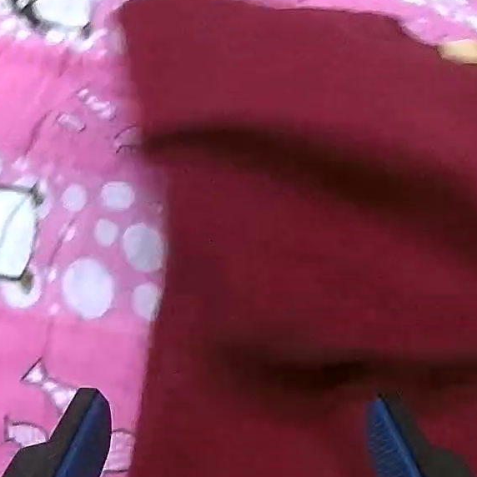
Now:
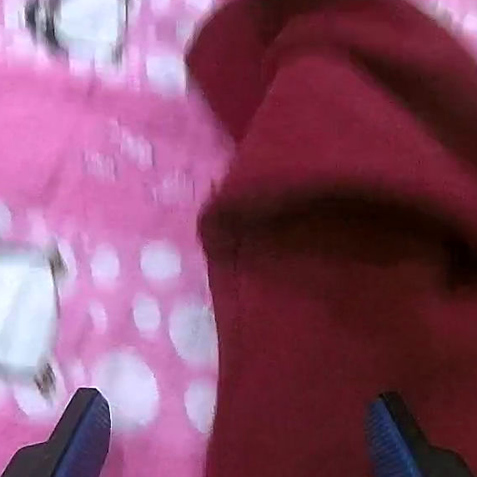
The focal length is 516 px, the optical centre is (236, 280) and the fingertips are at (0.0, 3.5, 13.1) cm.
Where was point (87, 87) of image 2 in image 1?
[61, 60]
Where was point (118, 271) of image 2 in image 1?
[84, 202]
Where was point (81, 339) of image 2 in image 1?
[54, 252]
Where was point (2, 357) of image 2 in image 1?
out of view
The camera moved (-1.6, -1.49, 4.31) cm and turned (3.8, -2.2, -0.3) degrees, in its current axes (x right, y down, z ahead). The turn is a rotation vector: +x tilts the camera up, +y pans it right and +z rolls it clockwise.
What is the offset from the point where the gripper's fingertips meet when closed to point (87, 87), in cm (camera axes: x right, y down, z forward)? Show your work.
Match in image 1: (61, 60)
Lens distortion: too large to triangulate
Depth by eye ≈ 18.9 cm
Right of the camera ≈ -5.9 cm
Down from the camera ≈ -7.7 cm
Offset = (right, down, depth) - fingertips = (-5.9, -7.7, 18.9) - (0.0, 3.5, 13.1) = (-5.9, -11.2, 5.8) cm
Is that point where the fingertips would close? no
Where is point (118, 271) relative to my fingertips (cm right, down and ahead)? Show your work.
Match in image 1: (84, 202)
Lens distortion: too large to triangulate
Depth by eye ≈ 15.5 cm
Right of the camera = (x - centre x) · depth / focal length = (118 - 236) · 15.5 / 516 = -3.5 cm
Down from the camera = (y - centre y) · depth / focal length = (271 - 280) · 15.5 / 516 = -0.3 cm
Offset = (right, down, depth) - fingertips = (-3.5, -0.3, 15.5) - (0.0, 3.5, 13.1) = (-3.5, -3.8, 2.4) cm
Is that point where the fingertips would close? no
